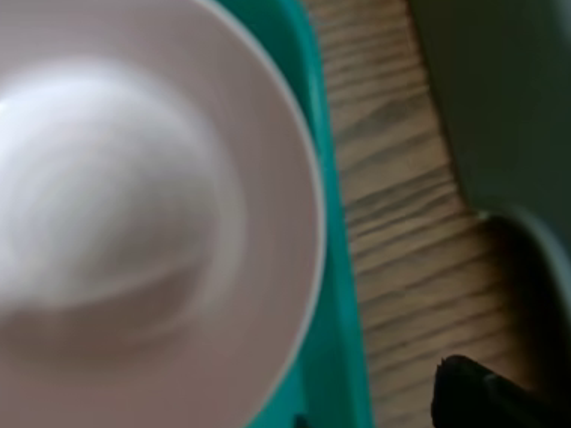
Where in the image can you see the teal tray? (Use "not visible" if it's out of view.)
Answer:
<342, 366>
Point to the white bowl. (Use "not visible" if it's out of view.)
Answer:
<32, 187>
